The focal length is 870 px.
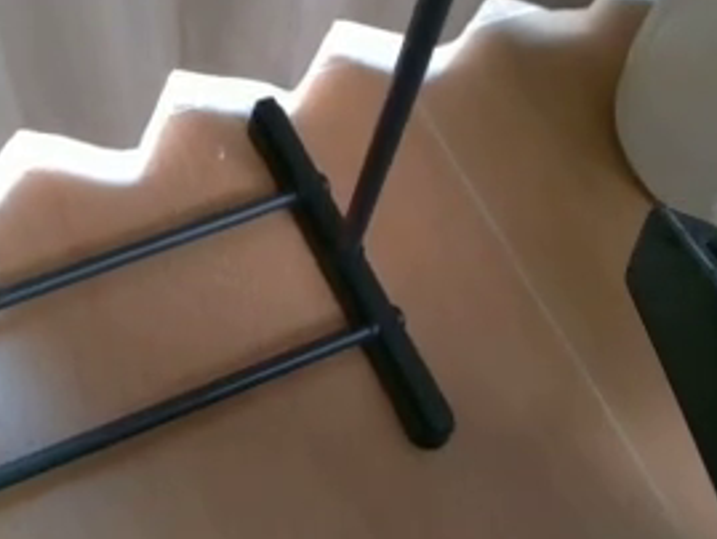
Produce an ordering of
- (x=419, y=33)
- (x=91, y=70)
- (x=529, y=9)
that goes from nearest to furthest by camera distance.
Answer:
(x=419, y=33), (x=91, y=70), (x=529, y=9)

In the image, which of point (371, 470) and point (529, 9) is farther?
point (529, 9)

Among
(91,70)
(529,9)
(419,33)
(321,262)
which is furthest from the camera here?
(529,9)

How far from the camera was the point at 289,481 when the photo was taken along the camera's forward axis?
31.29 inches

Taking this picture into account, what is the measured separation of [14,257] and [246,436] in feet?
0.973

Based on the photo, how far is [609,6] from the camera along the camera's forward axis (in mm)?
1163

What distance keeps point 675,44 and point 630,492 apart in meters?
0.437

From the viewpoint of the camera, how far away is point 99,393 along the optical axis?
796 mm

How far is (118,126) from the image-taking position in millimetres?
857

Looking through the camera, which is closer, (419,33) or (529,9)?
(419,33)

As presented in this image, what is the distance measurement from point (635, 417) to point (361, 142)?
1.330 ft

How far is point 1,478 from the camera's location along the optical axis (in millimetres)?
729

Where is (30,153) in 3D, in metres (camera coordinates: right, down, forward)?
(-0.351, -0.124, 0.899)

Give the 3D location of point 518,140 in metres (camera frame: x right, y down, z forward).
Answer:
(0.177, -0.148, 1.032)

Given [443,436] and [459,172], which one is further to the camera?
[459,172]

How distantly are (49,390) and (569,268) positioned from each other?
548mm

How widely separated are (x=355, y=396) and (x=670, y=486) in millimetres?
309

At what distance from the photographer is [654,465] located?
87.2 cm

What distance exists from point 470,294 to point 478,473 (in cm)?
18.7

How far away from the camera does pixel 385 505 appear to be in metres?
0.802

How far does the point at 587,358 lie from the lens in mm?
912

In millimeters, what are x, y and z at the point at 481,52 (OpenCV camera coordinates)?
(143, -264, 1086)

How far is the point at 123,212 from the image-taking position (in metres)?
0.894
